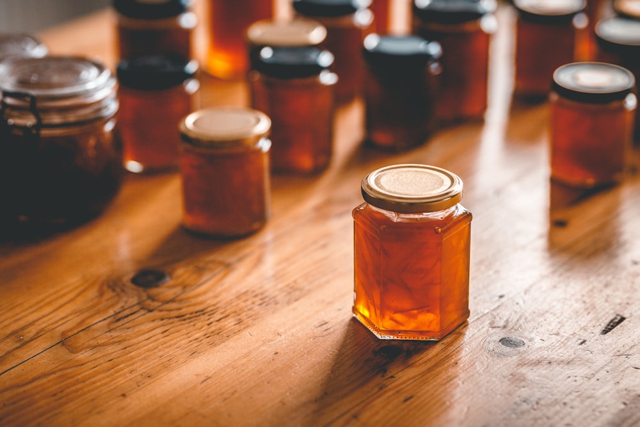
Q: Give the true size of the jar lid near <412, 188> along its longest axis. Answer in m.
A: Around 0.063 metres long.
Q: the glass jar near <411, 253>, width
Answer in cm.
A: Best guess: 7.3 centimetres.
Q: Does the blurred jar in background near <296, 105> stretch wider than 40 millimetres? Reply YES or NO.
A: YES
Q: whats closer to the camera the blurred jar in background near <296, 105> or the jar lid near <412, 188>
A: The jar lid, it seems.
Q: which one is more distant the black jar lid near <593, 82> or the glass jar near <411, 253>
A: It would be the black jar lid.
